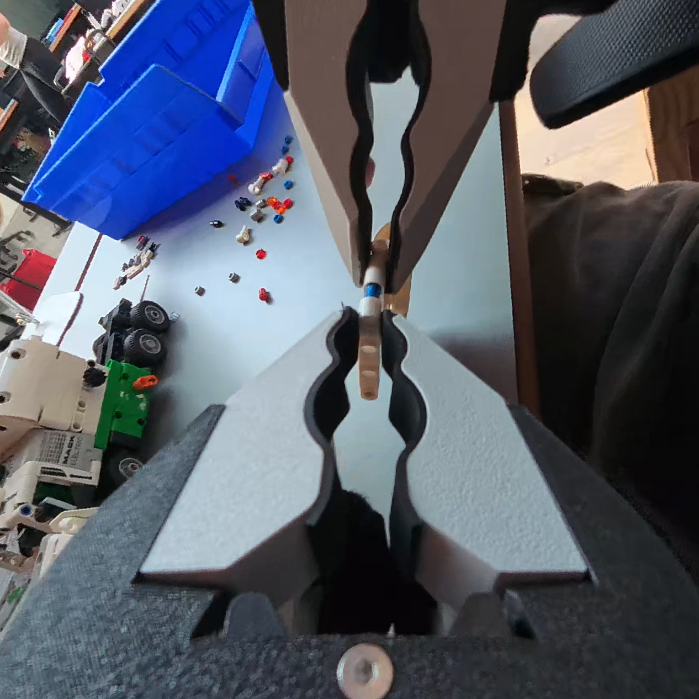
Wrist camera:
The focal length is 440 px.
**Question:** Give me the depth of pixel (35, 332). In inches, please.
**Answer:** About 26 inches.

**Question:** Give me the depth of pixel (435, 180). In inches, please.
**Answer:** About 5 inches.

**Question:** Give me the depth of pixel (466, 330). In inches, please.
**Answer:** About 8 inches.

